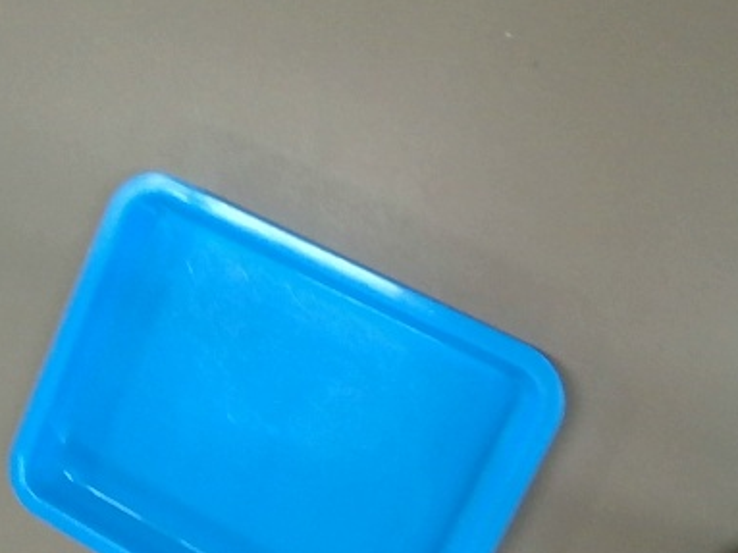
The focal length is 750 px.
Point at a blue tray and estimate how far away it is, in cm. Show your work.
Pixel: (280, 434)
Edges: (58, 332), (494, 550)
Apparent size = √((494 − 58)² + (550 − 332)²) = 487 px
Real size ≈ 33.4 cm
Distance = focal length × real size / apparent size = 750 × 33.4 / 487 = 51.4 cm
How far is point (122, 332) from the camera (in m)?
0.546
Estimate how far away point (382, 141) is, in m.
0.499
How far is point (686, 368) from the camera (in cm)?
46.7
